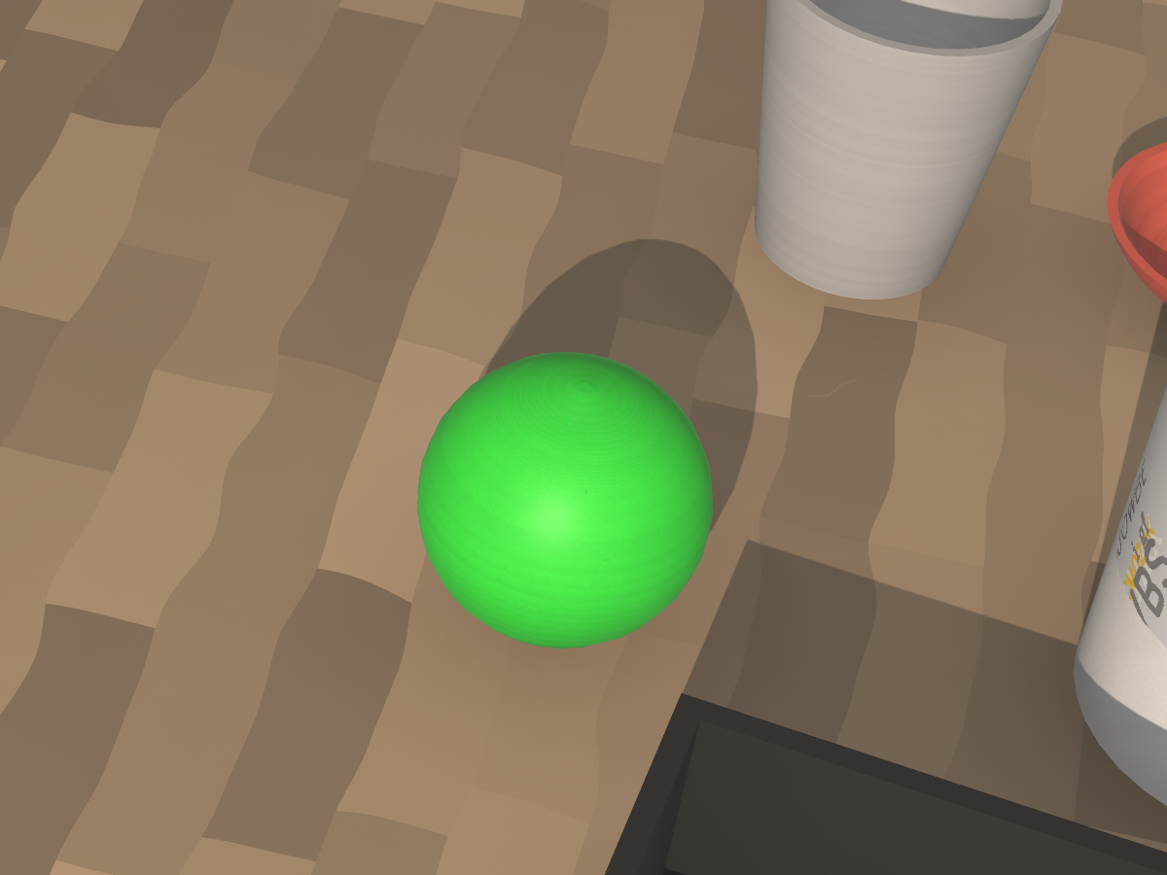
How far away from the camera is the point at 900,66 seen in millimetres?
765

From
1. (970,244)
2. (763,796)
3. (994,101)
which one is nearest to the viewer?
(763,796)

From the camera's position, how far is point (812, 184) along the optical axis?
80.3cm

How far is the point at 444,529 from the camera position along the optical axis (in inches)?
26.81

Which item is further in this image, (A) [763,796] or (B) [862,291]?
(B) [862,291]

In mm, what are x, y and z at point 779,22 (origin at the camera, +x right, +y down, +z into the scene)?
(49, -105, 784)

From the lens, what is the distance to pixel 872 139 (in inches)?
30.85

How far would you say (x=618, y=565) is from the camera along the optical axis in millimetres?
673

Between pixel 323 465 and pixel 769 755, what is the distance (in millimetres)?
170

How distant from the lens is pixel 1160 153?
0.86 m

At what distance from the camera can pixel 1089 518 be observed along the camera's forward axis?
77.2 centimetres

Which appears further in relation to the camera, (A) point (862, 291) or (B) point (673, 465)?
(A) point (862, 291)

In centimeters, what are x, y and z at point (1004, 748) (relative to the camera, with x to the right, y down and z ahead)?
(9.6, 7.1, 70.8)

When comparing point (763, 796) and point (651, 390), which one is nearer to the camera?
point (763, 796)

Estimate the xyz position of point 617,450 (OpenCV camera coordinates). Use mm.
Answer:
(7, 3, 671)

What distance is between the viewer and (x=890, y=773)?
0.62 meters

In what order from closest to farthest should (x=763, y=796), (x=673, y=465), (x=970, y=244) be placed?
1. (x=763, y=796)
2. (x=673, y=465)
3. (x=970, y=244)

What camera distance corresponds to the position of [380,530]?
28.89 inches

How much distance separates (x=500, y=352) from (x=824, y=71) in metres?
0.11

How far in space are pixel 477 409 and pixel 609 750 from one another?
0.267ft

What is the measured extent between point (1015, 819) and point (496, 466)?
0.452 ft

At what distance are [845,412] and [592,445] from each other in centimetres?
13.6

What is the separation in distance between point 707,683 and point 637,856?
0.395 feet
